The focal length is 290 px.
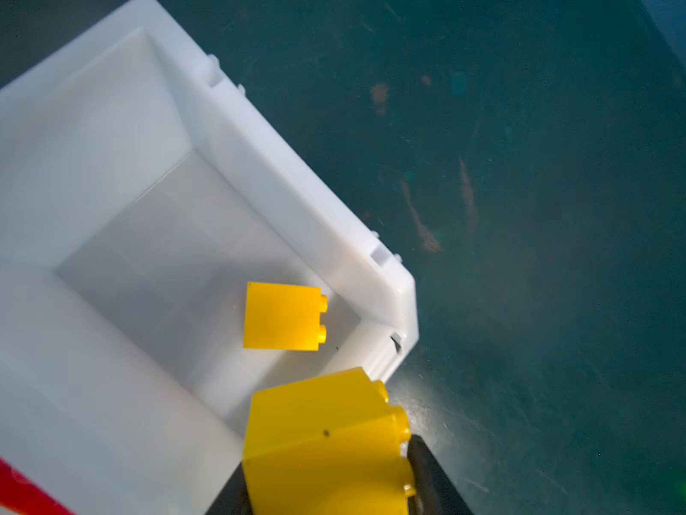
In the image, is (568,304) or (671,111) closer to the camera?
(568,304)

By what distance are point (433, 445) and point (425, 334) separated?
0.234ft

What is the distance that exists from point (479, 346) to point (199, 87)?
219 millimetres

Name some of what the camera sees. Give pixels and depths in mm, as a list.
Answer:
- yellow lego (322, 437): 71 mm

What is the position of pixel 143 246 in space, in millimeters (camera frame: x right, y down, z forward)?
(-113, -5, 161)

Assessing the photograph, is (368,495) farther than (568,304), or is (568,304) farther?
(568,304)

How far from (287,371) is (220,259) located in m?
0.075

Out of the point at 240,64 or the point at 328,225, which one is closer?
the point at 328,225

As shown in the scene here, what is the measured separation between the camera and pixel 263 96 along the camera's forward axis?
0.189 meters

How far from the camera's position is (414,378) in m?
0.196

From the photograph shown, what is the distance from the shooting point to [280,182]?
0.117 meters

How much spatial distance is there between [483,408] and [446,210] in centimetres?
13.6

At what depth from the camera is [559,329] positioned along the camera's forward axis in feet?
0.750

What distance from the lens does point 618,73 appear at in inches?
10.65

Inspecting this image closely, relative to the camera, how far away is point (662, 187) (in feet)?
0.888

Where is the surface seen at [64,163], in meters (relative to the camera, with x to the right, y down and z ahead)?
(-0.106, -0.033, 0.110)

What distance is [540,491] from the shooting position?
21.1 centimetres

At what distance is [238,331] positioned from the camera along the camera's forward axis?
169 mm
